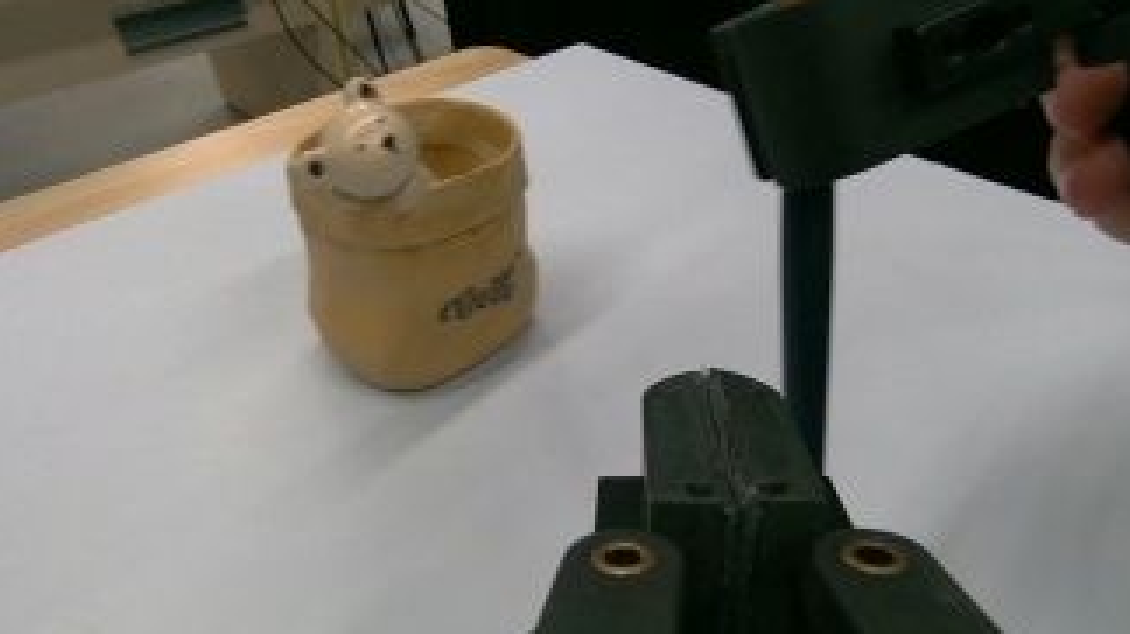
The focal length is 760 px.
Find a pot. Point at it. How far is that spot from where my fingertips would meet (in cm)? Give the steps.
Where the fingertips would meet: pixel (691, 442), depth ≈ 11.4 cm
Pot: pixel (414, 260), depth ≈ 24.2 cm
Ahead = object depth − fingertip depth = 24.2 − 11.4 = 12.8 cm
Right of the fingertips ≈ -7.7 cm
Down from the fingertips ≈ -4.9 cm
Total distance = √(ahead² + right² + down²) = √(12.8² + (-7.7)² + (-4.9)²) = 15.7 cm
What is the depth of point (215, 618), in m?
0.21
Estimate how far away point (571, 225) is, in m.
0.36
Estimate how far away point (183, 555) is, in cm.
22.4
